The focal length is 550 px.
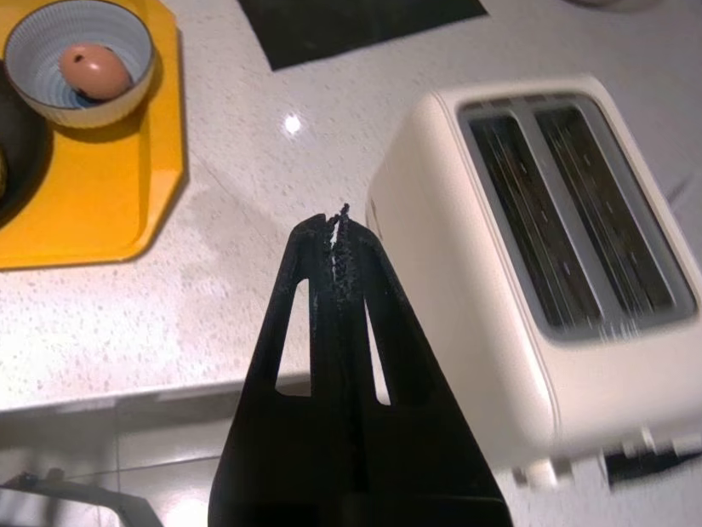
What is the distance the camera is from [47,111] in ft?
1.290

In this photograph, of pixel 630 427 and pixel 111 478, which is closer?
pixel 630 427

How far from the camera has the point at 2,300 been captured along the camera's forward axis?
383 mm

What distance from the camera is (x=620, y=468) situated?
11.01 inches

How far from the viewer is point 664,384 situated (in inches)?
10.54

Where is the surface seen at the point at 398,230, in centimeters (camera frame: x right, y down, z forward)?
(3.1, -2.3, 38.8)

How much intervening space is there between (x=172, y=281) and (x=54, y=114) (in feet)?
0.518

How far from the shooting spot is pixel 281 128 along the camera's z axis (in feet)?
1.580

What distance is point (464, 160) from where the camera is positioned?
1.017 ft

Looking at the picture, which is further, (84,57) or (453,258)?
(84,57)

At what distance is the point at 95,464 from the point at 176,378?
34.97 inches

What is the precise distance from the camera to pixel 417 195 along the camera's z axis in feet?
1.156

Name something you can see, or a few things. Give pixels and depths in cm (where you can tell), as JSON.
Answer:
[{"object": "cream two-slot toaster", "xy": [565, 261]}, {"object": "salmon-pink egg", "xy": [95, 70], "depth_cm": 41.7}]

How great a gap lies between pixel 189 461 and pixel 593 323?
1059 millimetres

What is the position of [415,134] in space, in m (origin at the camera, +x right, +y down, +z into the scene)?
(0.038, -0.079, 0.346)

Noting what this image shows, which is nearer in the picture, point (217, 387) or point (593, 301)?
point (593, 301)

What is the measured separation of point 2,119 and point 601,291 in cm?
45.0

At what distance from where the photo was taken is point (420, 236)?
357 mm
